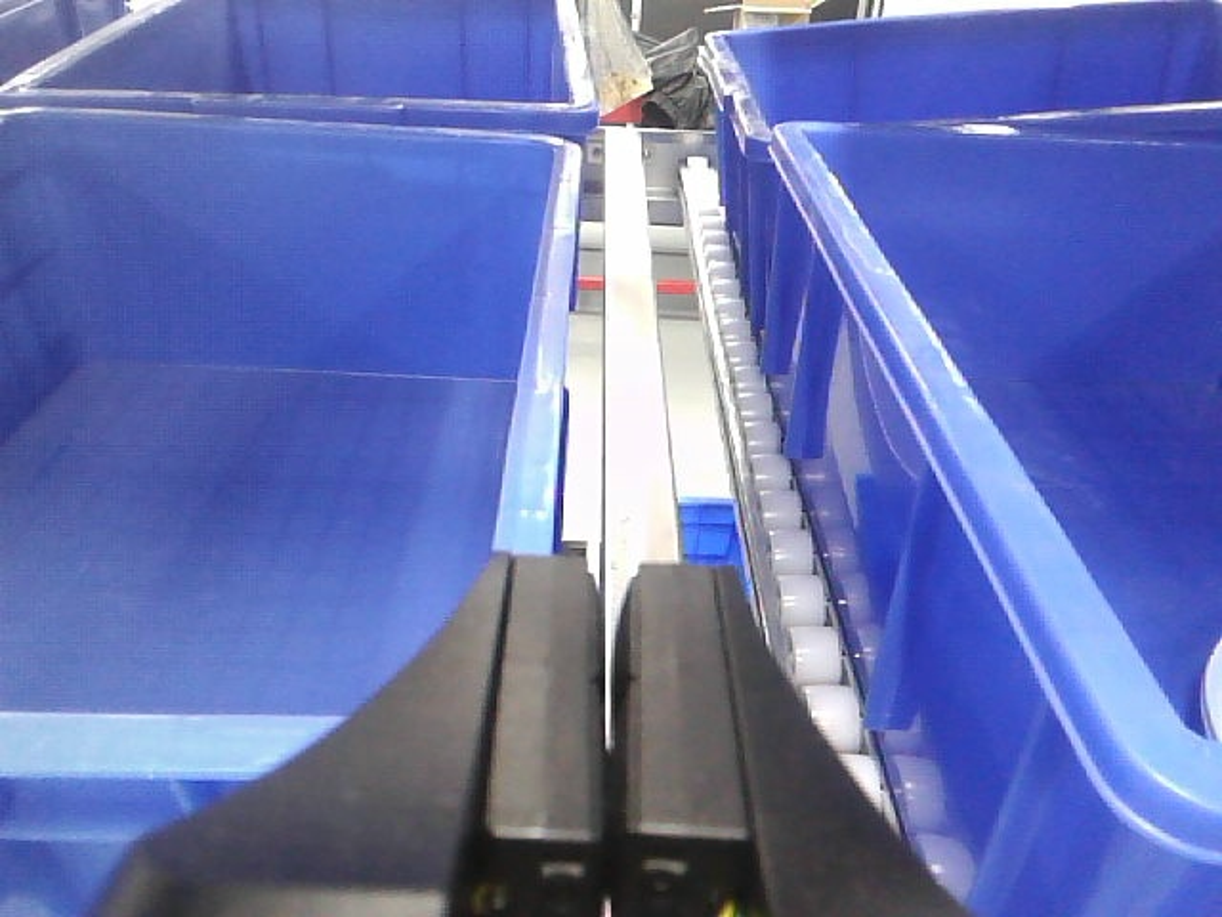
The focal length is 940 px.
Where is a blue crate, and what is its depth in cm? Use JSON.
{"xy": [499, 65], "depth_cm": 103.1}
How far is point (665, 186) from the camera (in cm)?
95.9
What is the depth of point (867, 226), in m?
0.58
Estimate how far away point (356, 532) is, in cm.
47.3
